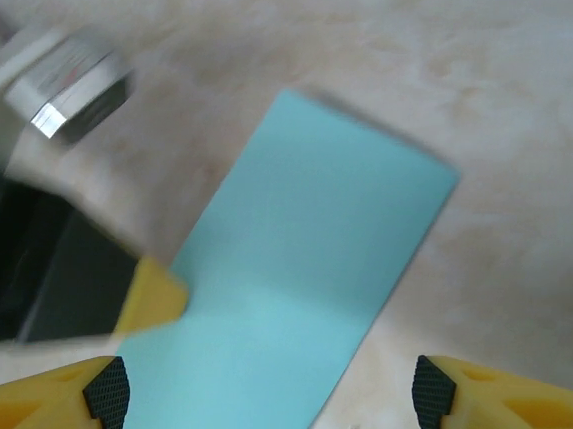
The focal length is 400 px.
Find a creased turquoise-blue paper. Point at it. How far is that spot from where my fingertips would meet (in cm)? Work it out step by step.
Where the fingertips would meet: pixel (271, 375), depth ≈ 9.3 cm
Creased turquoise-blue paper: pixel (296, 253), depth ≈ 20.1 cm
Ahead = object depth - fingertip depth = 20.1 - 9.3 = 10.8 cm
Right of the fingertips ≈ 1.3 cm
Down from the fingertips ≈ -2.2 cm
Straight-line distance = √(ahead² + right² + down²) = √(10.8² + 1.3² + (-2.2)²) = 11.1 cm
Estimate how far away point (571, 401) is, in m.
0.068
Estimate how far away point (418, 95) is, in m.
0.203
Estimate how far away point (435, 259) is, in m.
0.179
